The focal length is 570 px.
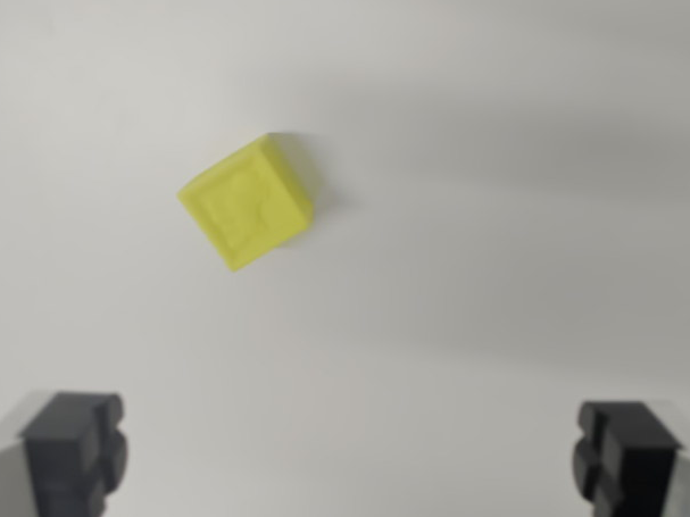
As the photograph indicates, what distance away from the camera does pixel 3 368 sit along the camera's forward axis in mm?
399

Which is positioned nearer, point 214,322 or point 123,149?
point 123,149

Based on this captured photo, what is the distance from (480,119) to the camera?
356mm

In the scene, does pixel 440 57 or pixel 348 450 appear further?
pixel 348 450

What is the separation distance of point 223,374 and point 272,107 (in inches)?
7.32

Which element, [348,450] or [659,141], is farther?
[348,450]

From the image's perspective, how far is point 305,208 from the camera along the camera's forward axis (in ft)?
1.10

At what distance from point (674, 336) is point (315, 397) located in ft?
0.84

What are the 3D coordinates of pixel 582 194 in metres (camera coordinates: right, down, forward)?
(0.154, -0.041, 0.371)

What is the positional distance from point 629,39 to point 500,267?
0.16 meters

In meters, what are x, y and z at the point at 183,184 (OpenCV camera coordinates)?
(-0.101, -0.046, 0.364)

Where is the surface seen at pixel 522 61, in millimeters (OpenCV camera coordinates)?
(106, -118, 346)

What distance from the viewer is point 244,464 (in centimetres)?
42.8

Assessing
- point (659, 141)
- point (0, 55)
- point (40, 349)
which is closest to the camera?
point (0, 55)

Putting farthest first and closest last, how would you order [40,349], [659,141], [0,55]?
[40,349]
[659,141]
[0,55]

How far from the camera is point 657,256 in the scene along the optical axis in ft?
1.26

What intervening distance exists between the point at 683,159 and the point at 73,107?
379 mm

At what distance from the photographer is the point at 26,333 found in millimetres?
392

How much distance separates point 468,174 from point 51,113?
0.26 metres

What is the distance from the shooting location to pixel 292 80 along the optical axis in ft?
1.14

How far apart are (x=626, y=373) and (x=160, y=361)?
1.082ft

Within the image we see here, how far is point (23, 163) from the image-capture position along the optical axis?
1.174 feet

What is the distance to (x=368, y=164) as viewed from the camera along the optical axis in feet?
1.19
